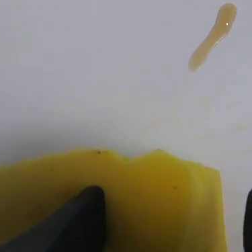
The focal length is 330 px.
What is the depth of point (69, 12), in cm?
20.6
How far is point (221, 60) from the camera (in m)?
0.186
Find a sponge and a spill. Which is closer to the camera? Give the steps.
Sponge: pixel (152, 183), depth ≈ 12.0 cm
Spill: pixel (212, 37), depth ≈ 18.9 cm
Depths: 12.0 < 18.9
Answer: sponge
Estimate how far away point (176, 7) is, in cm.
19.6
